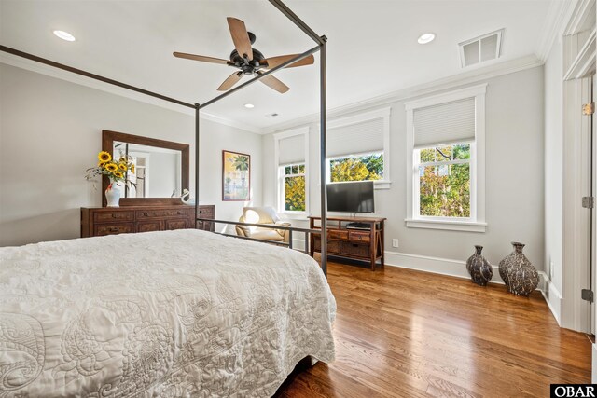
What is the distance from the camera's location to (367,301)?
2494 mm

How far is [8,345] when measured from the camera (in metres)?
0.57

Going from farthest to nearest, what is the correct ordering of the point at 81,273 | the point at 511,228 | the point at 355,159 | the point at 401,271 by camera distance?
the point at 355,159 > the point at 401,271 > the point at 511,228 > the point at 81,273

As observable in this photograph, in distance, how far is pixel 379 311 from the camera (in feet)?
7.45

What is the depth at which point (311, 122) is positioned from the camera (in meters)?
4.77

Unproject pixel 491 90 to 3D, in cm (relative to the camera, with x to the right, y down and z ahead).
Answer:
(237, -133, 302)

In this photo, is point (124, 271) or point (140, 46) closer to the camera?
point (124, 271)

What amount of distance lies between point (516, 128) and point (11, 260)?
447 centimetres

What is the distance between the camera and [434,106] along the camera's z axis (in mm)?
3422

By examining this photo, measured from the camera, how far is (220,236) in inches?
80.2

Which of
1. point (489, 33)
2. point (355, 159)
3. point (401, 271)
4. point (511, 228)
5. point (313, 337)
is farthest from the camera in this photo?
point (355, 159)

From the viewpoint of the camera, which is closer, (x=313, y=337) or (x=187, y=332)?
(x=187, y=332)

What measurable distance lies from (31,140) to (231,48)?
2.48m

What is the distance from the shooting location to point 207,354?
876 millimetres

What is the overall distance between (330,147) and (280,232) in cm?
178

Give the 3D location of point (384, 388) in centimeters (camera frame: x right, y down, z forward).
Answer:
(48, 105, 137)

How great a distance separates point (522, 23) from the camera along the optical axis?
2.24 metres

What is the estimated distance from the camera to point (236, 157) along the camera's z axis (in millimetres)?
5016

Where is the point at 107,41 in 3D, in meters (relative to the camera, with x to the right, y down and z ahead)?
(-1.89, -1.56, 2.44)

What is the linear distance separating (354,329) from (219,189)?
3.59 meters

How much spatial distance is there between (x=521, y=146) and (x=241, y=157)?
4.42 meters

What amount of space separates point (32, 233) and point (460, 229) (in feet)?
16.8

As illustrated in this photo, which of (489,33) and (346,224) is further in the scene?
(346,224)
